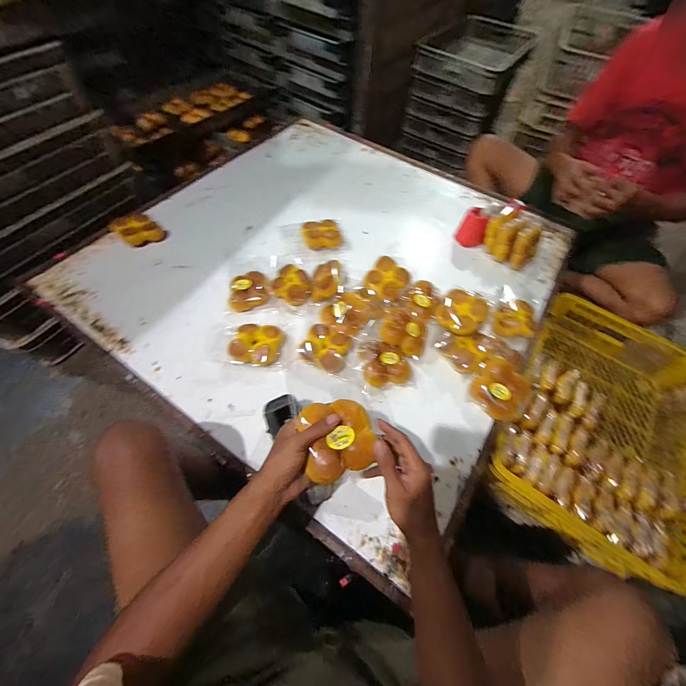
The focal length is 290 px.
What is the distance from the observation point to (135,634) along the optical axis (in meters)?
0.298

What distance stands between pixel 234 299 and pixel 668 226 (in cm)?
177.1

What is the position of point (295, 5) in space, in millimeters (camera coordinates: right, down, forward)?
(-201, -1427, 1236)

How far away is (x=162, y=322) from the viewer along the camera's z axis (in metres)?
0.751

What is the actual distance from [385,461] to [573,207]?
0.894m

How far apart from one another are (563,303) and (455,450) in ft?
2.011

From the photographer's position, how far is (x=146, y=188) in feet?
4.169

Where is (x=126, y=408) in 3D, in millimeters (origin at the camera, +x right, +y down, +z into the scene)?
(-646, 195, 872)

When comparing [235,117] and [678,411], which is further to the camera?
[235,117]

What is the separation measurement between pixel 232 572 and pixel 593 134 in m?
1.425

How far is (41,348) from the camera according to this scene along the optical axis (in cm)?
91.6

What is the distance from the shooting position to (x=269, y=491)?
1.204ft

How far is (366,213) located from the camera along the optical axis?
995 millimetres

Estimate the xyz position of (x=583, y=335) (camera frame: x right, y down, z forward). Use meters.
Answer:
(0.768, -0.023, 0.935)

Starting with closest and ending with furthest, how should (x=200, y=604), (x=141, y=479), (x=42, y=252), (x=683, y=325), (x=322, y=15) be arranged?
(x=200, y=604), (x=141, y=479), (x=42, y=252), (x=683, y=325), (x=322, y=15)

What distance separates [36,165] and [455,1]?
1950 mm

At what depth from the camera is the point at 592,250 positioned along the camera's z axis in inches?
36.85

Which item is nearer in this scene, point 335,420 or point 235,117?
point 335,420

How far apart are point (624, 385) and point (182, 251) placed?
138.9 cm

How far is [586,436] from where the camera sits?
704mm

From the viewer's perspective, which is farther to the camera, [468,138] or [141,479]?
[468,138]

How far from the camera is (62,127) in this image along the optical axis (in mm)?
740

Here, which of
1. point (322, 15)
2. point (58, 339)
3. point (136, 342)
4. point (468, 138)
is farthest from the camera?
point (468, 138)
